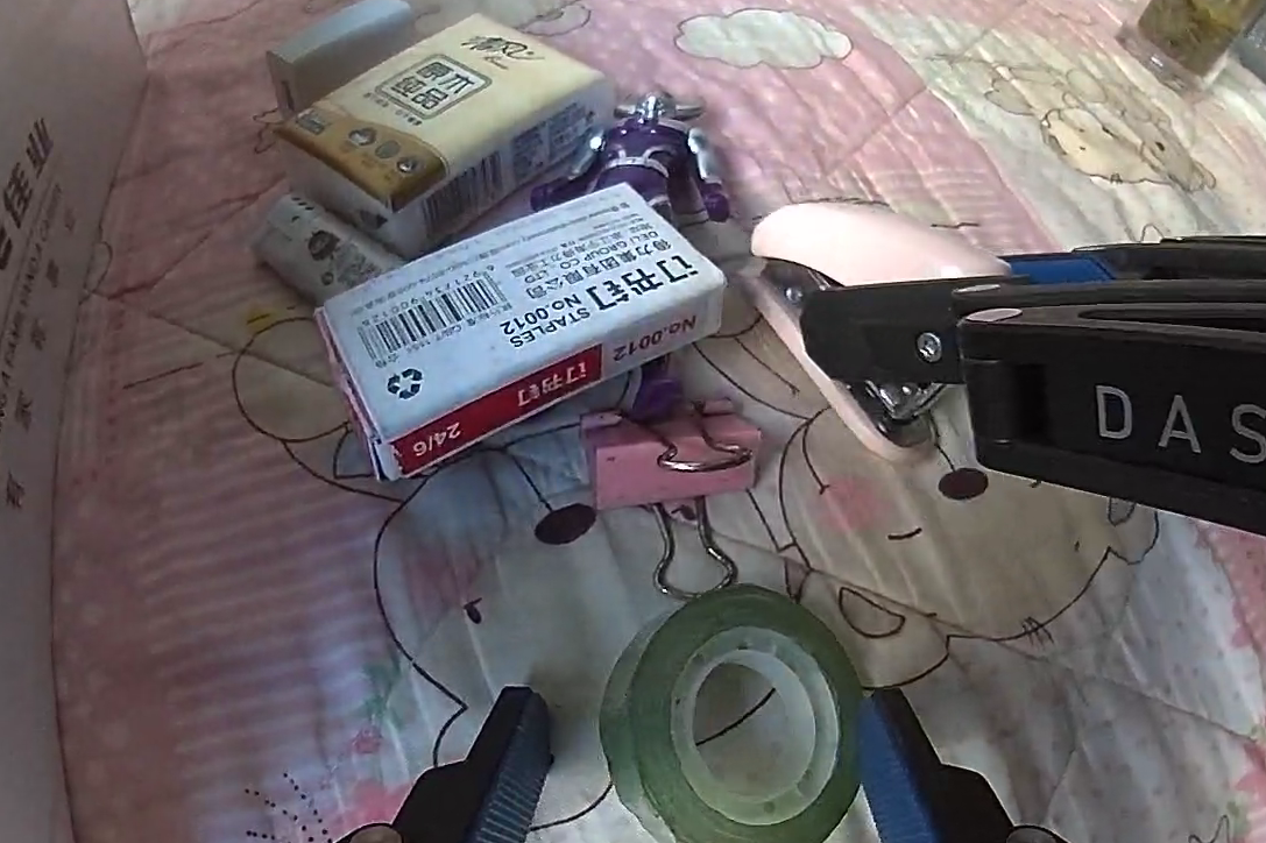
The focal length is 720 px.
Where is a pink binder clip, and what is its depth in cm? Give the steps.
Position in the image: (673, 458)
Endpoints: (588, 469), (761, 439)
Size in the image = sqrt((761 - 588)^2 + (469 - 439)^2) = 176 px
Physical size ≈ 3.3 cm
Distance from the camera = focal length * physical size / size in the image = 720 * 3.3 / 176 = 13.5 cm
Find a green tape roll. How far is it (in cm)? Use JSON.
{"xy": [733, 722], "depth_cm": 12.7}
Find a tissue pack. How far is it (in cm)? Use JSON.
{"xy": [451, 120], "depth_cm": 14.4}
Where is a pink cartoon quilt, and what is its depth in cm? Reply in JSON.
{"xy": [941, 134], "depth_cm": 21.6}
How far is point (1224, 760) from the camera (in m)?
0.140
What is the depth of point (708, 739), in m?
0.125
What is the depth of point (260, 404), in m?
0.135
